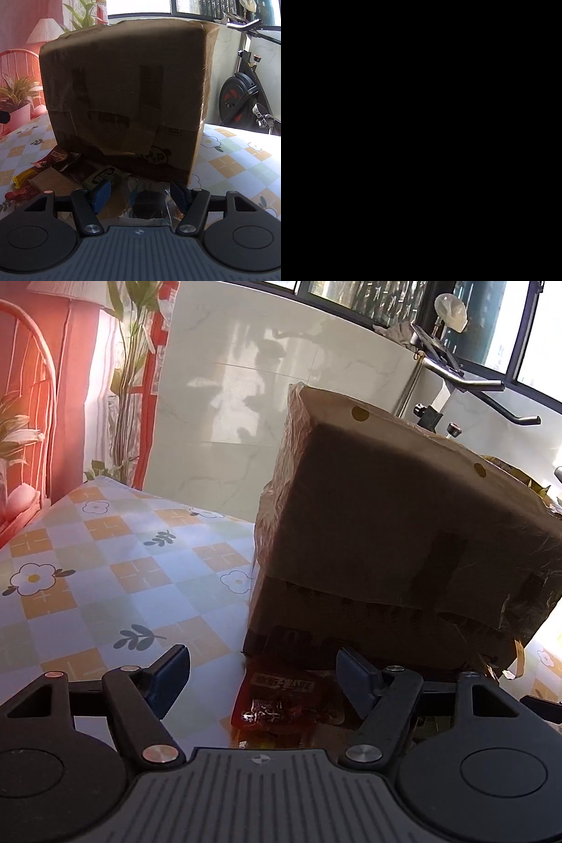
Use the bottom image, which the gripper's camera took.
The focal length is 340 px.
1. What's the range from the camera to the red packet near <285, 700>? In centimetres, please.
27.2 cm.
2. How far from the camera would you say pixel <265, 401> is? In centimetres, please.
122.4 cm.
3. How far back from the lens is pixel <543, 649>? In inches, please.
18.1 in.
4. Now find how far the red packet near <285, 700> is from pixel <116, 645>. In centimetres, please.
15.5 cm.
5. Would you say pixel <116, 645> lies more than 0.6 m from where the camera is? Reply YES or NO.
NO.
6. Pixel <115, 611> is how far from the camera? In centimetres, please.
30.7 cm.
